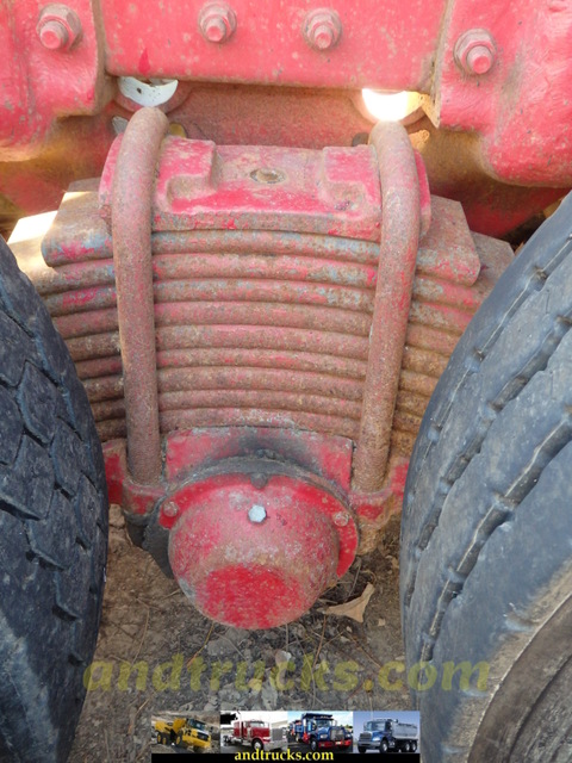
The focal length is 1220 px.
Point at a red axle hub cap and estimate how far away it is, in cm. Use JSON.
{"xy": [256, 545], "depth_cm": 118.5}
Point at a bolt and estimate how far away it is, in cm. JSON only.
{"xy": [476, 51], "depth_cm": 110.3}
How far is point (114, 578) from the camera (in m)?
1.512
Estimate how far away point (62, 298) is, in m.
1.181
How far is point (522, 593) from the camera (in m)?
0.917
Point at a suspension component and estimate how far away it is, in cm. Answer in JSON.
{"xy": [259, 348], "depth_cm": 119.4}
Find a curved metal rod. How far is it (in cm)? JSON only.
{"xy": [140, 287], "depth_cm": 112.5}
